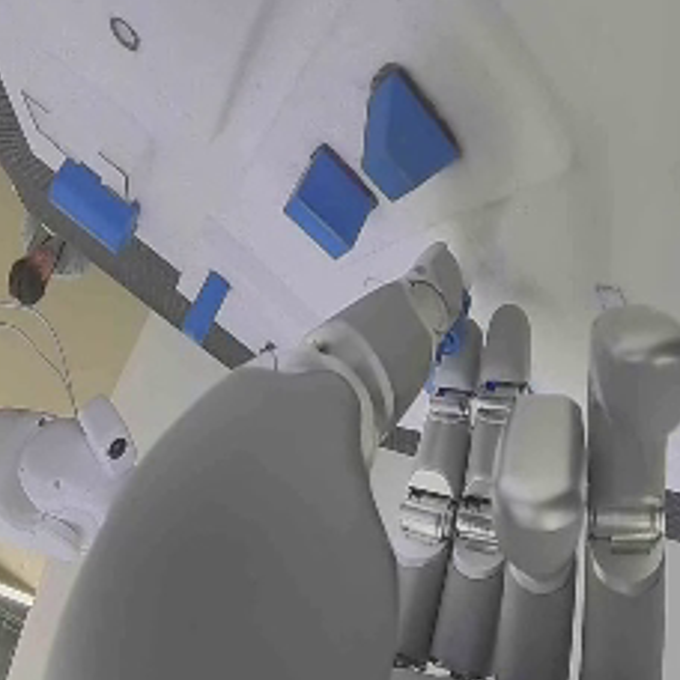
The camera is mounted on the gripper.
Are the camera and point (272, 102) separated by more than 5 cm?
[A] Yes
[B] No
A
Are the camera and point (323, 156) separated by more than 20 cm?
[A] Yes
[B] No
B
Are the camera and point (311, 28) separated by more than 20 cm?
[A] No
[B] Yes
A
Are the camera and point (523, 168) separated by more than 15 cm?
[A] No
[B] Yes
A
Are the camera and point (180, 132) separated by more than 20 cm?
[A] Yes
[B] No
B
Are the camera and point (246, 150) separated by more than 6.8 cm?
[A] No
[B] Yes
B
